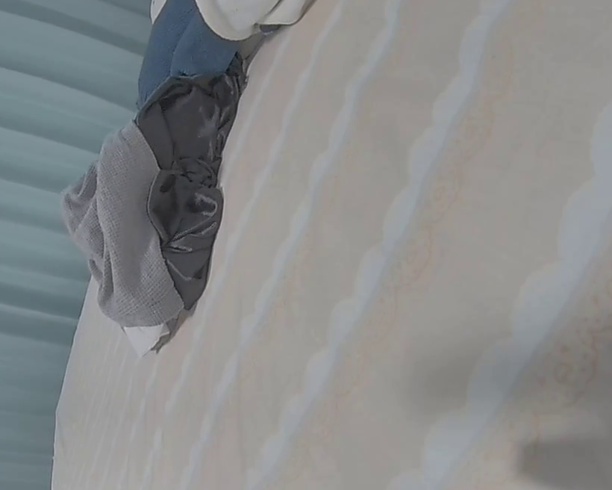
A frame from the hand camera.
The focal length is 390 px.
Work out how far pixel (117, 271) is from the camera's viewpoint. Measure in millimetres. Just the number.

316

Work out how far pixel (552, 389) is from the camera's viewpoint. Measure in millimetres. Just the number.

101

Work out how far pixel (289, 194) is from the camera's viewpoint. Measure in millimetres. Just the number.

262

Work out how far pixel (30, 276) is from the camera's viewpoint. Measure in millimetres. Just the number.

1431

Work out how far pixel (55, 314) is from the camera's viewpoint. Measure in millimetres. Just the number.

1540

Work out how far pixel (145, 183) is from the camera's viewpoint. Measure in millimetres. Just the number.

347

